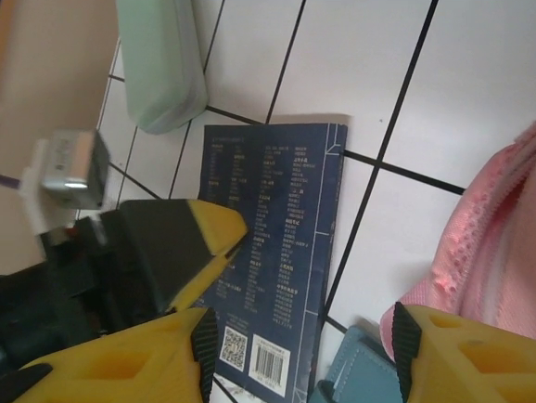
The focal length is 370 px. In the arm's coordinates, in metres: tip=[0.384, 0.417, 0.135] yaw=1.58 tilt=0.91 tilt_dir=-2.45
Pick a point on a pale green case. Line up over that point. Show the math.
Pale green case: at (165, 86)
Going straight down, the gripper lands at: (452, 293)
Gap right in the picture ≈ -0.192 m
Gap up in the picture ≈ 0.157 m
Picture right, in the arm's axes = (cos(yaw), sin(yaw)) = (cos(1.58), sin(1.58)) = (-0.009, 1.000)
Picture up, in the arm's axes = (-sin(yaw), cos(yaw)) = (-1.000, -0.009)
Move = gap right × picture right + gap up × picture up = -0.192 × (-0.009, 1.000) + 0.157 × (-1.000, -0.009) = (-0.155, -0.193) m
Target = tip + move = (0.384, 0.417) + (-0.155, -0.193) = (0.229, 0.224) m
Length of the move = √((-0.155)² + (-0.193)²) = 0.248 m
Lined up already (within 0.02 m)? 0.248 ≥ 0.02, so no
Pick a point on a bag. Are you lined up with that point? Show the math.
Bag: at (520, 221)
Going straight down, the gripper lands at: (452, 293)
Gap right in the picture ≈ 0.036 m
Gap up in the picture ≈ 0.032 m
Picture right, in the arm's axes = (cos(yaw), sin(yaw)) = (cos(1.58), sin(1.58)) = (-0.009, 1.000)
Picture up, in the arm's axes = (-sin(yaw), cos(yaw)) = (-1.000, -0.009)
Move = gap right × picture right + gap up × picture up = 0.036 × (-0.009, 1.000) + 0.032 × (-1.000, -0.009) = (-0.032, 0.036) m
Target = tip + move = (0.384, 0.417) + (-0.032, 0.036) = (0.352, 0.453) m
Length of the move = √((-0.032)² + 0.036²) = 0.048 m
Lined up (within 0.02 m)? 0.048 ≥ 0.02, so no
